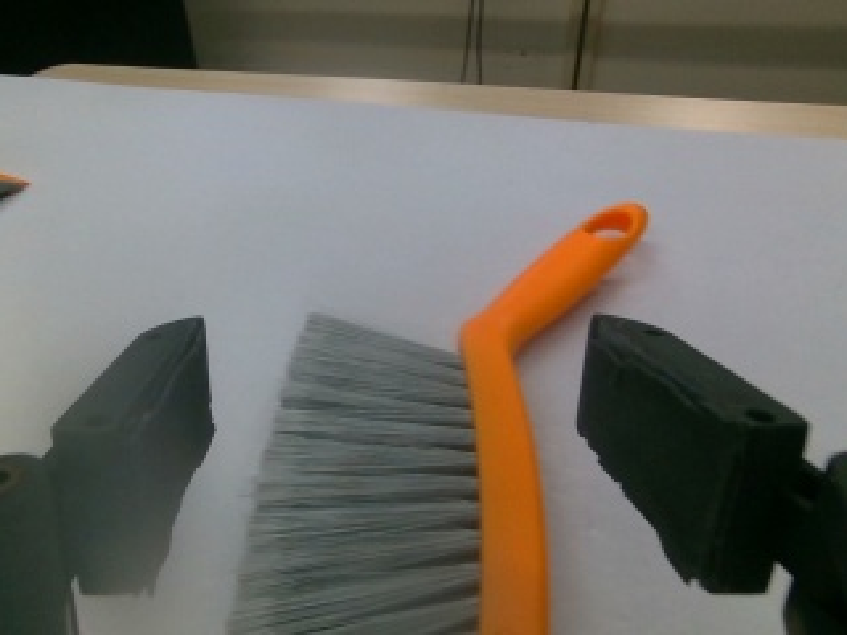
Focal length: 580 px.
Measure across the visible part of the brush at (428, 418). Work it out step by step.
Real size ≈ 8.6 cm
Edges: (286, 384), (533, 444)
Size in the image = sqrt((533 - 286)^2 + (444 - 384)^2) = 254 px
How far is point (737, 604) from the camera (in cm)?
13.4
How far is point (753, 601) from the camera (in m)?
0.131
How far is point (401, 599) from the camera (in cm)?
14.7
